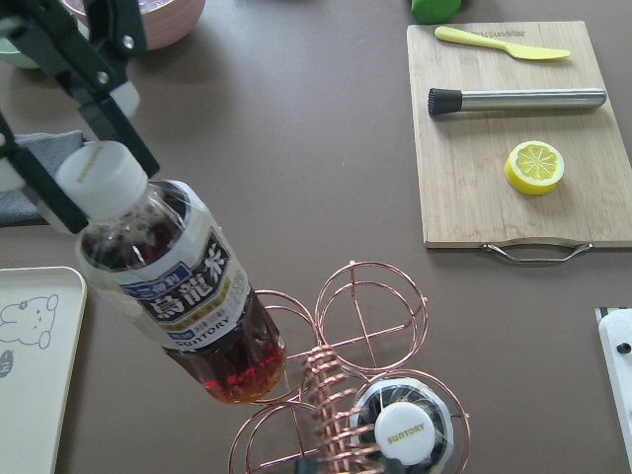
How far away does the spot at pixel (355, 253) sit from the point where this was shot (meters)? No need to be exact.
approx. 0.51 m

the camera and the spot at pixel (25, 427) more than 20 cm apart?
yes

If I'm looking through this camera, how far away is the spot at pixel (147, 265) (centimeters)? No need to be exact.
approx. 23 cm

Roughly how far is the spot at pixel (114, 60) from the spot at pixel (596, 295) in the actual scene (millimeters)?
approx. 489 mm

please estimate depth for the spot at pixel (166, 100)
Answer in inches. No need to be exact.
approx. 24 in

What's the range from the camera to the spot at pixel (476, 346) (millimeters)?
approx. 462 mm

